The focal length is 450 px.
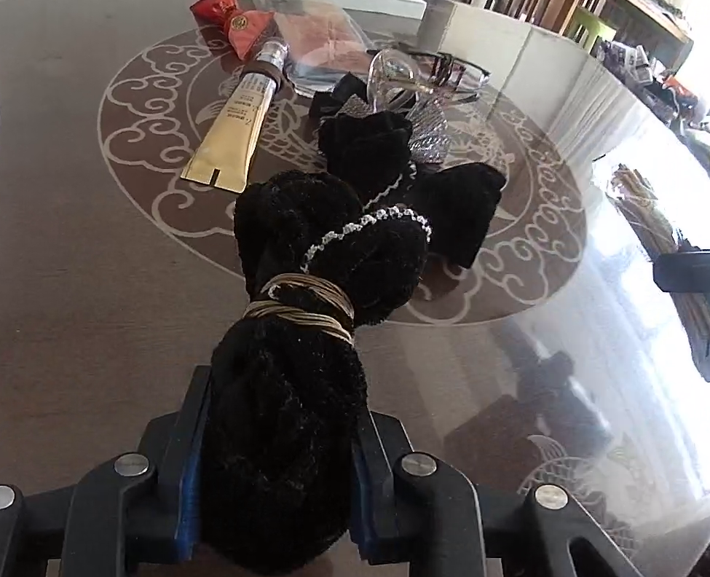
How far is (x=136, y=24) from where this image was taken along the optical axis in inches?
11.94

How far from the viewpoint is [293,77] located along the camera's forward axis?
28.2 cm

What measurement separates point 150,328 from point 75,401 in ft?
0.14

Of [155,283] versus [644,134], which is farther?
[644,134]

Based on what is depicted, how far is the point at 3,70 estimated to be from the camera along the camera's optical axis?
22.6cm

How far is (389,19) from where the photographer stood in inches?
17.90

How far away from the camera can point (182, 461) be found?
0.08 metres

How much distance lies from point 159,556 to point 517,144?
372mm

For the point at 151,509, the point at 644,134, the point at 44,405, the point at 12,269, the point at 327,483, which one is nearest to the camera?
the point at 151,509

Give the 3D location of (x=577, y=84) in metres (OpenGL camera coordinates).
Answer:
(0.340, 0.286, -0.552)

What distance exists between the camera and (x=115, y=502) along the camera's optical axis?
0.203 feet

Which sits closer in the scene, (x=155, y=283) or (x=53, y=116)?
(x=155, y=283)

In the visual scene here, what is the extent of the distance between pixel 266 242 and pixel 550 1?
2.48 m

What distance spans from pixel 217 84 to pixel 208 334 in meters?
0.19

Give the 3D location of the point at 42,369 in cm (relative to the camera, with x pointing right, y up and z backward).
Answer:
(-11.4, -3.2, -13.6)

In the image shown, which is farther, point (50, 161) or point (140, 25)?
point (140, 25)

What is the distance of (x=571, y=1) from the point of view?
1.63 metres

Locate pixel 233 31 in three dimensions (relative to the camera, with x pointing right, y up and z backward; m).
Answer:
(-0.086, 0.198, -0.295)

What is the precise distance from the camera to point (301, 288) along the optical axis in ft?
0.36

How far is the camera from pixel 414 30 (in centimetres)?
45.4

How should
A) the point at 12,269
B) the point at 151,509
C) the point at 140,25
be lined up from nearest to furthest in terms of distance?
the point at 151,509 < the point at 12,269 < the point at 140,25

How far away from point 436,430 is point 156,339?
0.12 metres

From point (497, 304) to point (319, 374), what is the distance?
15.7 centimetres
